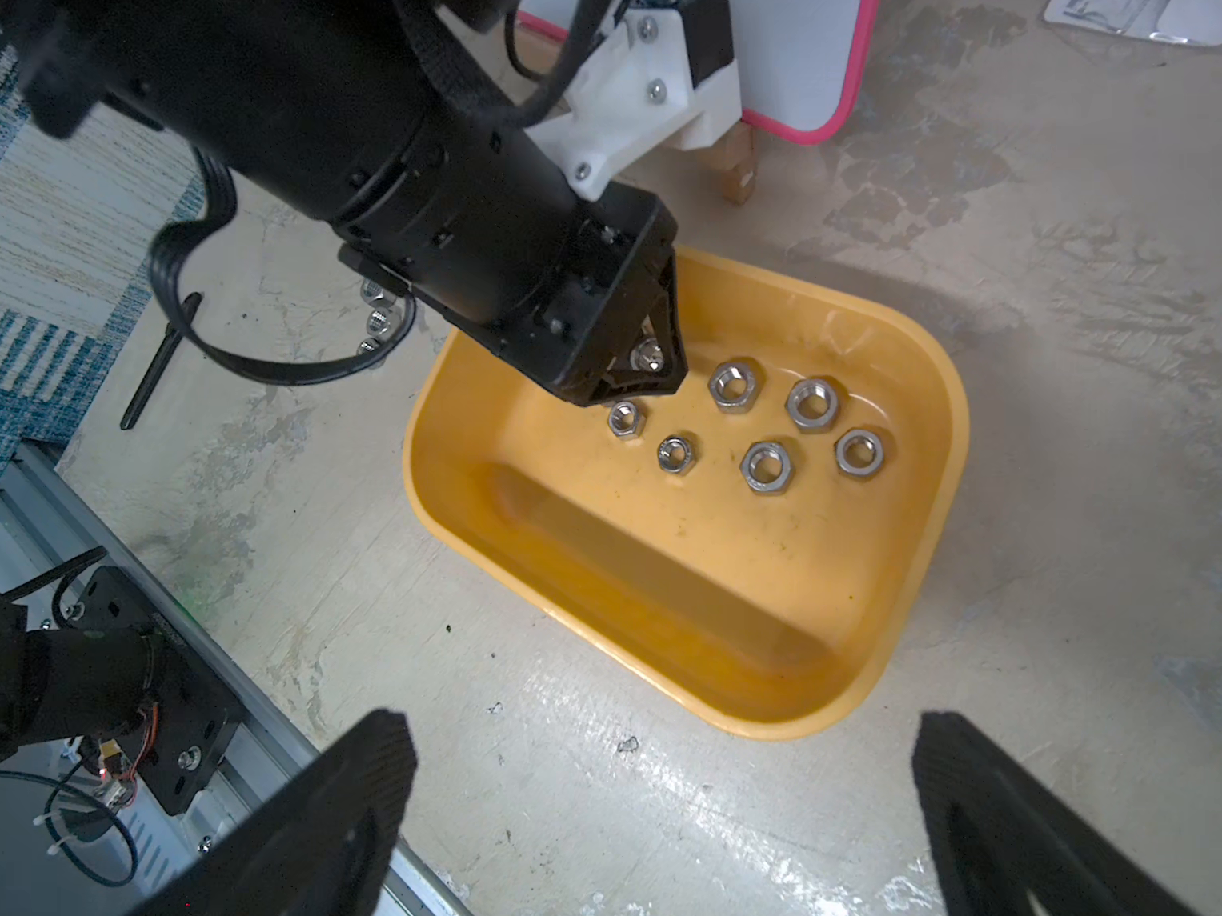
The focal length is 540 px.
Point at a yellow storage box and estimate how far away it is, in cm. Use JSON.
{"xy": [875, 659], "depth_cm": 18.9}
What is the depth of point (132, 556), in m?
0.437
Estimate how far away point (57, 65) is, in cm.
9.4
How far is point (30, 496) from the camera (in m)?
0.505
